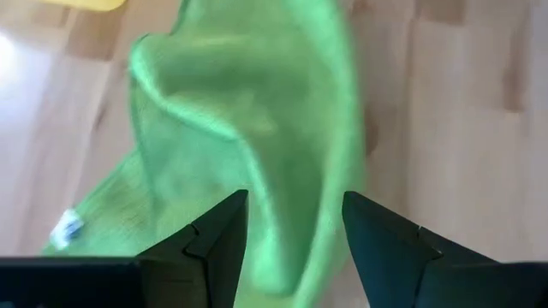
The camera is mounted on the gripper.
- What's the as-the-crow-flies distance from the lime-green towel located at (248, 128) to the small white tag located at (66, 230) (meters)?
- 0.144 m
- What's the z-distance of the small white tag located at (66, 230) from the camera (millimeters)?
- 188 mm
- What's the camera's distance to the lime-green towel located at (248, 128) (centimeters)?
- 18.3 cm
